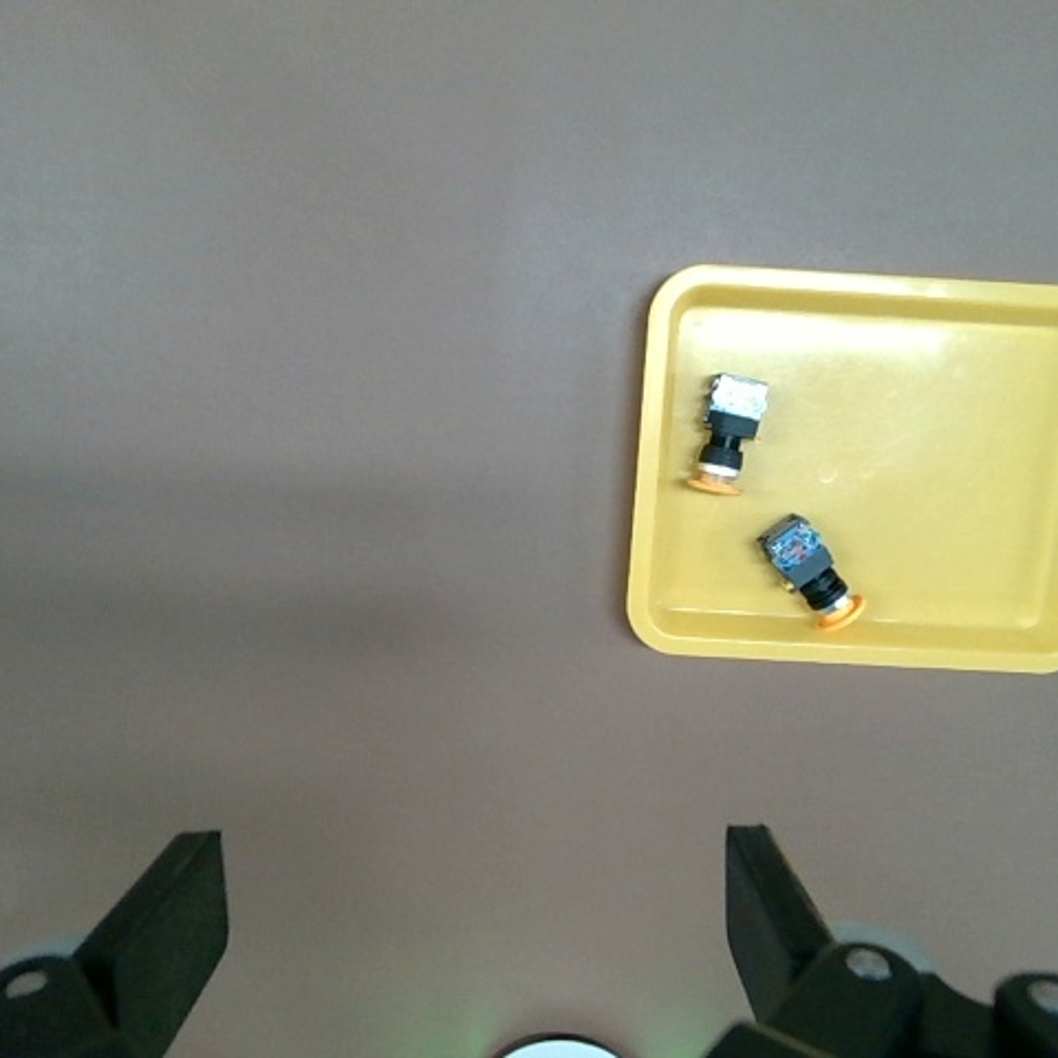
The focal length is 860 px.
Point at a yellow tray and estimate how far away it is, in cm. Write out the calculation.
Pixel: (951, 419)
Opposite edges: (879, 663), (900, 278)
Size in pixels = sqrt((900 - 879)**2 + (663 - 278)**2) = 386 px
True size ~ 26.4 cm
Distance from the camera = focal length * true size / size in pixels = 860 * 26.4 / 386 = 58.8 cm
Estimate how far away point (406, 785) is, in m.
0.651
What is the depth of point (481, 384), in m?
0.592
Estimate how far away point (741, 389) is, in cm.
56.8
